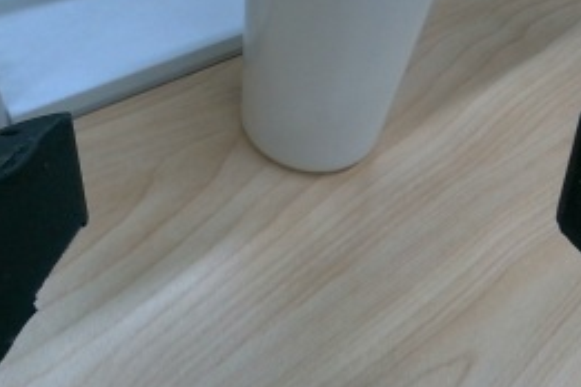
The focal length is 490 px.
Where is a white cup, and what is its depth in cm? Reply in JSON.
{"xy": [339, 18], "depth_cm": 15.4}
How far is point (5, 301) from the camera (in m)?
0.065
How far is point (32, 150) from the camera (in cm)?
7.2
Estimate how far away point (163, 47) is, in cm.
24.0
